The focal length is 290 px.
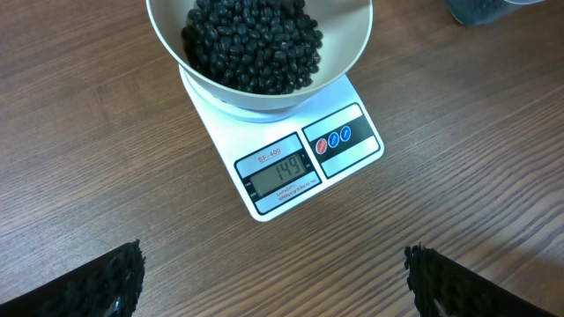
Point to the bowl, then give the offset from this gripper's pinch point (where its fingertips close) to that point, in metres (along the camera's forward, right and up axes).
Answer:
(347, 53), offset (0.138, 0.053, 0.120)

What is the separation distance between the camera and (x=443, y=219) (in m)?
0.304

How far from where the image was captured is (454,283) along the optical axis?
0.076 m

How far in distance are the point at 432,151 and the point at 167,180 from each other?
0.926 feet

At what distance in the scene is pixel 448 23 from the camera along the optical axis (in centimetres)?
36.4

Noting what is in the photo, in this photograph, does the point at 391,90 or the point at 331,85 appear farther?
the point at 391,90

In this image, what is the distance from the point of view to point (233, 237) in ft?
0.879

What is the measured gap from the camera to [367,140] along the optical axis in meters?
0.290

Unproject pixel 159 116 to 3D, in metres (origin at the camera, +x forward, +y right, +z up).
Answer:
(0.282, -0.122, 0.042)

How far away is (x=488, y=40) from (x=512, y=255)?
26.7 centimetres

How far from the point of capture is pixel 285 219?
0.915 feet

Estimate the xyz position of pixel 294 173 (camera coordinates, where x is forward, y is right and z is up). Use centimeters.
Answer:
(27.2, 1.1, -1.3)

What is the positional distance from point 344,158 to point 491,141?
0.635ft

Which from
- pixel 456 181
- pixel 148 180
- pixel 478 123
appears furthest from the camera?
pixel 478 123

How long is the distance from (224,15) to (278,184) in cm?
15.8

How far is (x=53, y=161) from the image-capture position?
25.9cm

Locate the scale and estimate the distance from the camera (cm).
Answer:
[347,140], 28.6 cm

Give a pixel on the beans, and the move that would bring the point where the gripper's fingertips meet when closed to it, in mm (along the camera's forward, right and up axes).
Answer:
[256,44], offset (150, -23, 132)

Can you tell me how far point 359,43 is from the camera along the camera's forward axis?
217mm

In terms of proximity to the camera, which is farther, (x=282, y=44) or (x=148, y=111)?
(x=148, y=111)
